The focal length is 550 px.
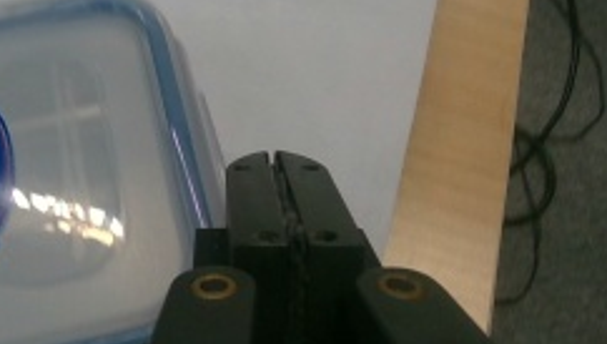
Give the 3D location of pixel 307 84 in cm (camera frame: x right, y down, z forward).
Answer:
(0.1, -3.1, 19.5)

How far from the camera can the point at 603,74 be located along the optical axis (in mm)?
1209

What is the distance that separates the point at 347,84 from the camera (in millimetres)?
197

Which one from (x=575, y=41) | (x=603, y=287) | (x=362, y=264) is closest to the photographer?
(x=362, y=264)

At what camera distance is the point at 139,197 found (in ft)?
0.536

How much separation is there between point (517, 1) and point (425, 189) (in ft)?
0.341

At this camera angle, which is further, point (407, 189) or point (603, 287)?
point (603, 287)

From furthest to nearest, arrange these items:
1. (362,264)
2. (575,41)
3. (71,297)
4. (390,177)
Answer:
(575,41), (390,177), (71,297), (362,264)

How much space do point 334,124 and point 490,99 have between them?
0.221ft

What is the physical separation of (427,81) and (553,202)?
3.100 ft

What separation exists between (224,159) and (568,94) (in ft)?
3.760

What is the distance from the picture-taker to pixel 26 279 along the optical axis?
0.485 feet

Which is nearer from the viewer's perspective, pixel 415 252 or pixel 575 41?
pixel 415 252

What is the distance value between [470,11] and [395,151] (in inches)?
3.32

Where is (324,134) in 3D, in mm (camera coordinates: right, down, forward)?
(7, -13, 188)

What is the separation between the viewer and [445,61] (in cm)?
22.0

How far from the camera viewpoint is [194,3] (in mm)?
204

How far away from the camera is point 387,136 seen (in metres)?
0.191

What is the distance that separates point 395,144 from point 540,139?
3.343ft

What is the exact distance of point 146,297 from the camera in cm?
14.9

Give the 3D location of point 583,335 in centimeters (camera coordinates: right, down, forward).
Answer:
(45.4, 26.8, 97.1)

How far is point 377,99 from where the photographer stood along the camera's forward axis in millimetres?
196

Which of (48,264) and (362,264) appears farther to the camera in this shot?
(48,264)
